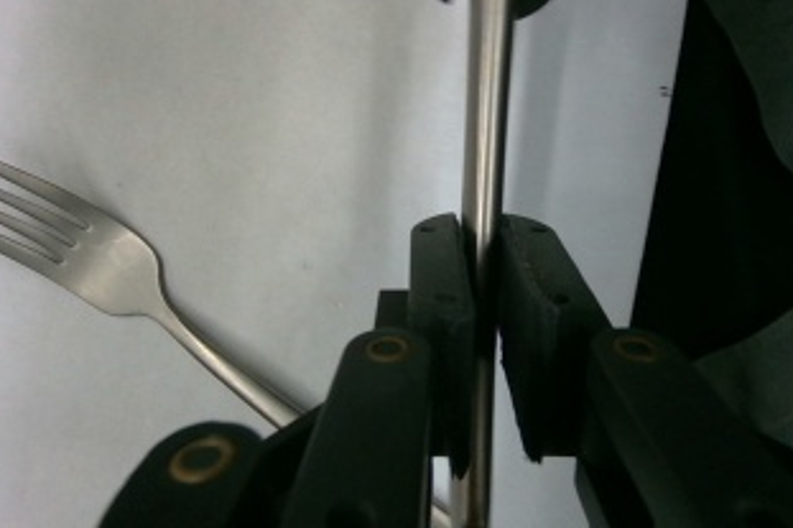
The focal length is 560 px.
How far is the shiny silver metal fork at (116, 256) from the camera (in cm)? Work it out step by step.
Actual span ≈ 2.3 cm
Edges: (89, 302), (132, 230)
Apparent span = √((132 − 89)² + (302 − 230)²) = 84 px
Depth = focal length × actual span ÷ apparent span = 560 × 2.3 ÷ 84 = 15.3 cm
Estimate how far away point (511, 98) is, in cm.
14.9
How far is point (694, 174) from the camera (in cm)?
20.1
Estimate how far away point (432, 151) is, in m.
0.150
